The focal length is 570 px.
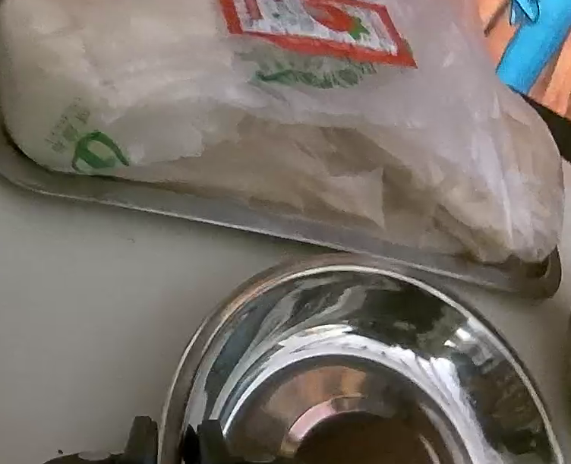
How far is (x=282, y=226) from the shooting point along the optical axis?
22.3cm

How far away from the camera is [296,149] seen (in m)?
0.212

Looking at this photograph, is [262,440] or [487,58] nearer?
[262,440]

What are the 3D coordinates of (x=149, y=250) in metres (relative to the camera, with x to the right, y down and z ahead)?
(-0.050, 0.006, 0.203)

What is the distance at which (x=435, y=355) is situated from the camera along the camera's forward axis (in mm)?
207

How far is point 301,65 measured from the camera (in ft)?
0.636

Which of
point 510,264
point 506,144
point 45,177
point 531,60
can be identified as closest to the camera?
point 45,177

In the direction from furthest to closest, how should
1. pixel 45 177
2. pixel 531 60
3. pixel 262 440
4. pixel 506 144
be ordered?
pixel 531 60 → pixel 506 144 → pixel 45 177 → pixel 262 440

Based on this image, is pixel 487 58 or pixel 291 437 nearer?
pixel 291 437

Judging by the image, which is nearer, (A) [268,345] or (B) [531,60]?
(A) [268,345]

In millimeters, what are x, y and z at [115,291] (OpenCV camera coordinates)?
(-58, 20, 187)

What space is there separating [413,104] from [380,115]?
0.016m

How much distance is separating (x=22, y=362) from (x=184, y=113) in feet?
0.306

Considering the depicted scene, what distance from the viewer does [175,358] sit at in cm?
18.2

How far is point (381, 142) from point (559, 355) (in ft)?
0.519

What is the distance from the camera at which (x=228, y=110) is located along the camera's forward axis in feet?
0.595

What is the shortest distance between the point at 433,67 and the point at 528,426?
148 mm

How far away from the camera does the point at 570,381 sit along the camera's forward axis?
9.74 inches

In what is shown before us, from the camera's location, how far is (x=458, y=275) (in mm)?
256

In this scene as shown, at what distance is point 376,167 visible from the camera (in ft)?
0.729

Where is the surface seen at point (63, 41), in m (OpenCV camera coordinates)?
(-0.066, -0.061, 0.161)

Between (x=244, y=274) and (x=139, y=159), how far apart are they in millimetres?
65

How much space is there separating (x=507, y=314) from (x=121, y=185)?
19.7 centimetres
